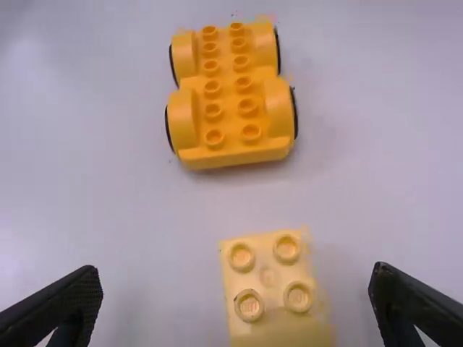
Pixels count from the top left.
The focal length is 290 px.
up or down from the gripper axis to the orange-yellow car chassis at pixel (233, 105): Up.
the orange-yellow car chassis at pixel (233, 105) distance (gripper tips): 8 cm.
